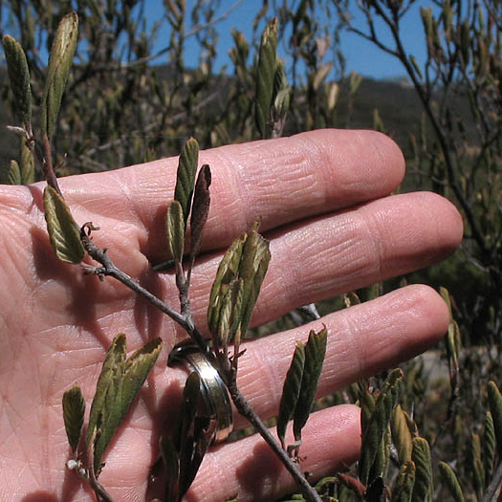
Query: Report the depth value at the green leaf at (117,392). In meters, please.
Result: Close to 0.208 m.
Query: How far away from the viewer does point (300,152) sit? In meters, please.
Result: I'd say 0.274 m.
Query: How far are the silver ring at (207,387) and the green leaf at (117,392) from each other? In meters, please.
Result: Around 0.045 m, point to point.
